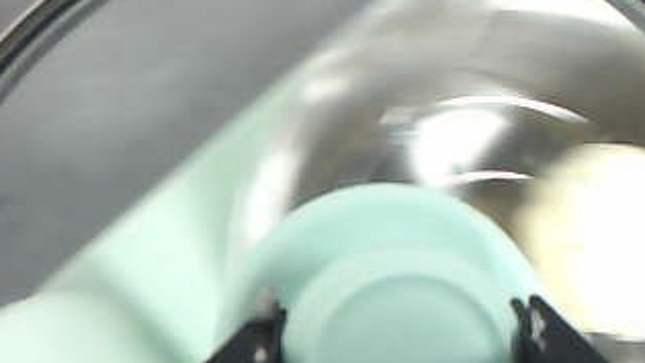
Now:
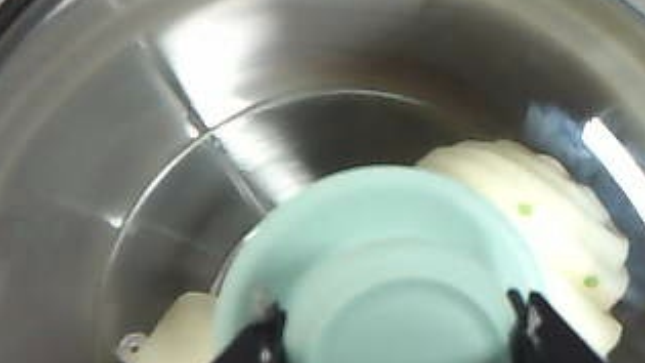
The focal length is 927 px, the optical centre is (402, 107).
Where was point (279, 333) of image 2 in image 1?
on the gripper
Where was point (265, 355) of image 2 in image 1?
on the gripper
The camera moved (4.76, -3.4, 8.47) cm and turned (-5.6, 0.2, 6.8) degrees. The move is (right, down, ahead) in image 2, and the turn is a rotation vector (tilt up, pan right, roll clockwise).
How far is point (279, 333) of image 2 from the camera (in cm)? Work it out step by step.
In image 1: it moves with the camera, so can't triangulate
Estimated depth ≈ 11.2 cm
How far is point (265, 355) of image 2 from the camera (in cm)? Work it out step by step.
In image 1: it moves with the camera, so can't triangulate
Estimated depth ≈ 10.5 cm
